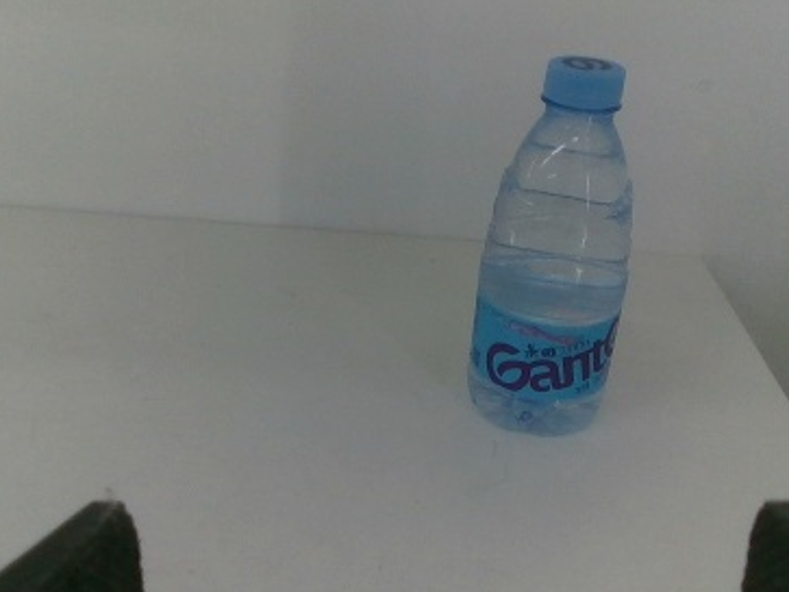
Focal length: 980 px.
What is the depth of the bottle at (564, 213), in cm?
41.9
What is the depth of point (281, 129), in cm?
60.1
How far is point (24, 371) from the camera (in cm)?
46.2
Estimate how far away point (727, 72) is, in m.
0.579
